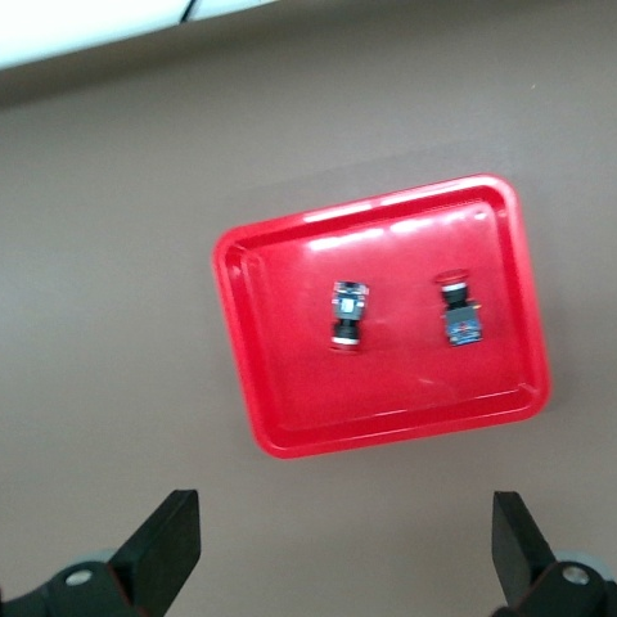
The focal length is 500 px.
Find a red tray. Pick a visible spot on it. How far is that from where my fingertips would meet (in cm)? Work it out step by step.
Where the fingertips would meet: pixel (348, 502), depth ≈ 16.4 cm
Red tray: pixel (319, 399), depth ≈ 57.6 cm
Ahead = object depth - fingertip depth = 57.6 - 16.4 = 41.2 cm
Right of the fingertips ≈ -5.9 cm
Down from the fingertips ≈ 3.6 cm
Distance = √(ahead² + right² + down²) = √(41.2² + (-5.9)² + 3.6²) = 41.8 cm
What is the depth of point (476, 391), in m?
0.559
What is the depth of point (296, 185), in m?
0.551
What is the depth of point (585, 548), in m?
0.567
